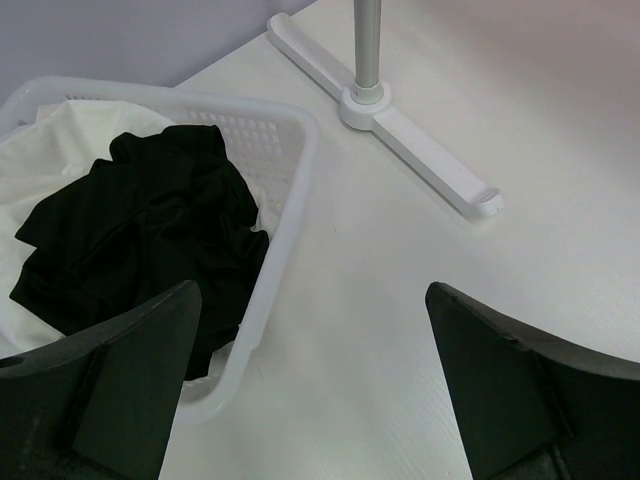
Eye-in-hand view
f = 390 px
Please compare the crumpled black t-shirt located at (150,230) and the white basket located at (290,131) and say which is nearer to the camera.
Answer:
The crumpled black t-shirt
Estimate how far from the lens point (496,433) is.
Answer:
About 9.5 centimetres
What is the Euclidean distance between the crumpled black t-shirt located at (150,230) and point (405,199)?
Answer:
About 24.3 centimetres
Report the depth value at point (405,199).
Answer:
About 40.0 centimetres
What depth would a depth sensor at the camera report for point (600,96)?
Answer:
About 40.6 centimetres
